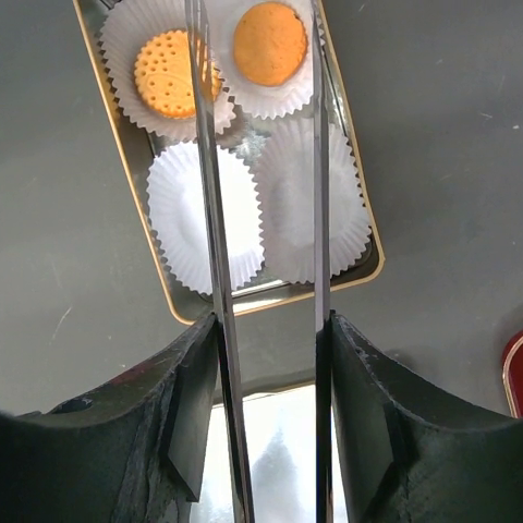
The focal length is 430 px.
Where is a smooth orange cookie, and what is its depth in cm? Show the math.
Location: (270, 44)
Edge pixels: (233, 44), (307, 44)
Apparent size = 307 − 233 = 74 px
Actual size ≈ 4.1 cm
Depth = focal length × actual size ÷ apparent size = 430 × 4.1 ÷ 74 = 23.8 cm
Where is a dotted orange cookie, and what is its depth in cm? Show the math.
Location: (162, 74)
Edge pixels: (158, 35), (167, 115)
Apparent size = √((167 − 158)² + (115 − 35)²) = 81 px
Actual size ≈ 4.4 cm
Depth = focal length × actual size ÷ apparent size = 430 × 4.4 ÷ 81 = 23.4 cm
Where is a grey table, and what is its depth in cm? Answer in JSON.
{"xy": [481, 163], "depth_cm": 24.9}
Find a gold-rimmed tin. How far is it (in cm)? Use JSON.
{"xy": [141, 182], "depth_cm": 22.4}
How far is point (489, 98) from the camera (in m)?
0.243
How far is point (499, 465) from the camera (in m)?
0.040
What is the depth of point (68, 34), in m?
0.255
